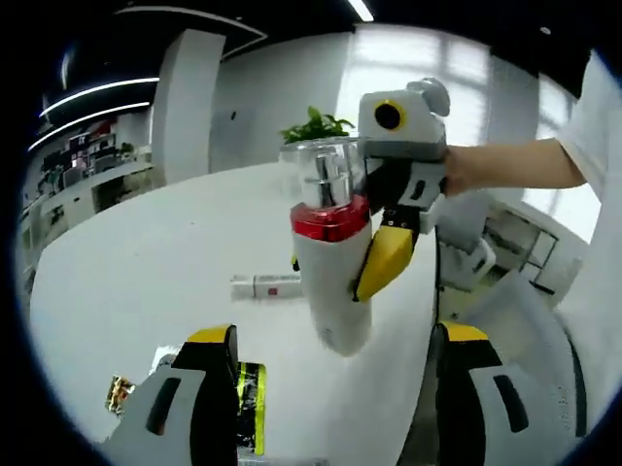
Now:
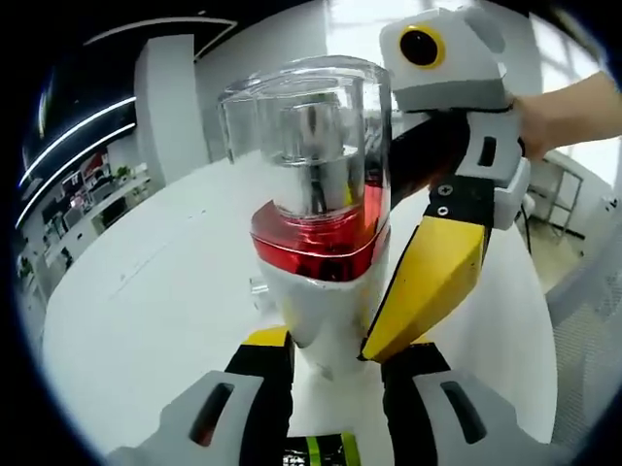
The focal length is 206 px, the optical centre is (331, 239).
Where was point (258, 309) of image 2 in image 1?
[231, 297]
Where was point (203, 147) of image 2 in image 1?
[206, 151]
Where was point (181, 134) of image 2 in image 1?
[190, 133]
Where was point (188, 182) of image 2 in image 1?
[190, 188]
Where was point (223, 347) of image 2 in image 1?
[207, 313]
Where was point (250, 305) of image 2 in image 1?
[227, 293]
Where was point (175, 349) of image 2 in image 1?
[175, 310]
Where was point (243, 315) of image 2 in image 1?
[222, 298]
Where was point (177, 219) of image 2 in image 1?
[180, 223]
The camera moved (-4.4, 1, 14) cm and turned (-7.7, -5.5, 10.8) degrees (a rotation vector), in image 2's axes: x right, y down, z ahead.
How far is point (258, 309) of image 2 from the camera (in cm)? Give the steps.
In image 1: (231, 297)
Lens distortion: too large to triangulate
Depth by eye ≈ 18.2 cm
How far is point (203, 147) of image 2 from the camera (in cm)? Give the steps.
In image 1: (206, 151)
Lens distortion: too large to triangulate
Depth by eye ≈ 214.3 cm
